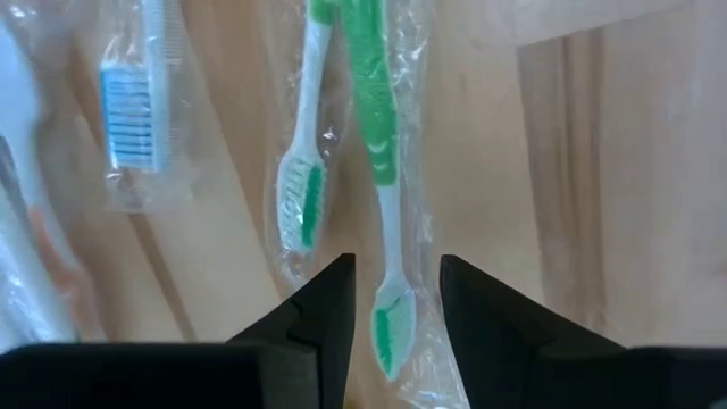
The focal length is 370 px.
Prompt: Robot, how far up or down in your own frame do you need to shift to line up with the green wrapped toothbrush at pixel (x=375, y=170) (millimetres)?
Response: Up 26 mm

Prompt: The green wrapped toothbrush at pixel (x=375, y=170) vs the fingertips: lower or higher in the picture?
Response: Higher

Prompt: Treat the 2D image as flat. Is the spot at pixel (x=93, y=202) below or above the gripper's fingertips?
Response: Above

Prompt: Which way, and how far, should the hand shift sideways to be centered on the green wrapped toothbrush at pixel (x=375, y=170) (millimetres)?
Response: Left 7 mm

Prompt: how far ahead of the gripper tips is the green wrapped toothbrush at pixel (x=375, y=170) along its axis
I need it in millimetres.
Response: 12 mm

